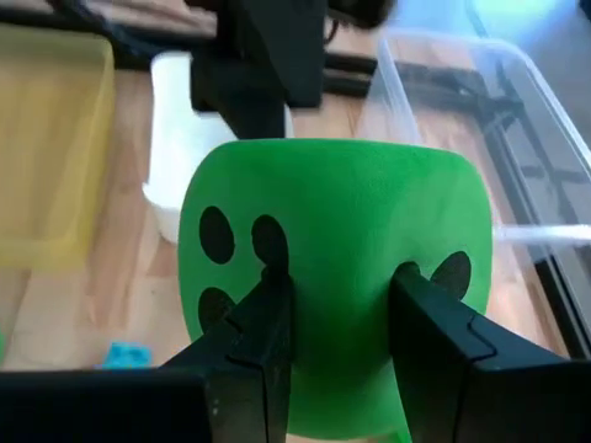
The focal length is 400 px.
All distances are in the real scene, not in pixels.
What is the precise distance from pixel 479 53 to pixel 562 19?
10.422ft

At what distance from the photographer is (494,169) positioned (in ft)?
1.787

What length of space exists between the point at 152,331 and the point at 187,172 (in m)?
0.175

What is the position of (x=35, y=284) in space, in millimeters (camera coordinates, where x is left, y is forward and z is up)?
(229, 357, -56)

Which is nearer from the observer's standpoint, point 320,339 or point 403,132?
point 320,339

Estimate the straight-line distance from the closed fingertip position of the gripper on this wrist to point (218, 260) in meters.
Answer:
0.037

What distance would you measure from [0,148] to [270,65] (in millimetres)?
407

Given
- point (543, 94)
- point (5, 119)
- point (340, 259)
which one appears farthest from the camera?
point (5, 119)

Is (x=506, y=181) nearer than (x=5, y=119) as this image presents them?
No

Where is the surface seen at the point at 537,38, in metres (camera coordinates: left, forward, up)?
(-1.603, 2.578, 1.211)

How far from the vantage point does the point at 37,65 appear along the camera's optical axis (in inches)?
18.43

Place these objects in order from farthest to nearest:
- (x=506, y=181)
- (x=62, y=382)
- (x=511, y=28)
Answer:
(x=511, y=28)
(x=506, y=181)
(x=62, y=382)

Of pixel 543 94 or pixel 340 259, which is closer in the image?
pixel 340 259

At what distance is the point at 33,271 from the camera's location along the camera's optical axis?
362mm

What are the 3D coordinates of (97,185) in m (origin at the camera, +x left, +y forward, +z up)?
(0.198, 0.407, 0.037)

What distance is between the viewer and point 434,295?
0.083 metres

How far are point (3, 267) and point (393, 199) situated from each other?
1.249ft

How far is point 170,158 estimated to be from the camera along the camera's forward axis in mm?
447

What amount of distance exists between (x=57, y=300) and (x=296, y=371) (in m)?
0.336

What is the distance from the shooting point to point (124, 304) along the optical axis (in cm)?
36.2

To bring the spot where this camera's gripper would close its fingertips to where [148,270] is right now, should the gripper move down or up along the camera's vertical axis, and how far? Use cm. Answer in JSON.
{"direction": "down", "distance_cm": 2.8}

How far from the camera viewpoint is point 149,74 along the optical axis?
52.1cm

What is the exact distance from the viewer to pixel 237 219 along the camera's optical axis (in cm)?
10.7

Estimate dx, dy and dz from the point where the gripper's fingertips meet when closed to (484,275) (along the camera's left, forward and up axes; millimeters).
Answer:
(-45, 13, 1)

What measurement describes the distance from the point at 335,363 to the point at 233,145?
6.1 centimetres

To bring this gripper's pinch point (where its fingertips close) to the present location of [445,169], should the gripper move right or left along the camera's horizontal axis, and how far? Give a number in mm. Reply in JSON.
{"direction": "right", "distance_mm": 25}

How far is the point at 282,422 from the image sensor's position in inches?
3.17
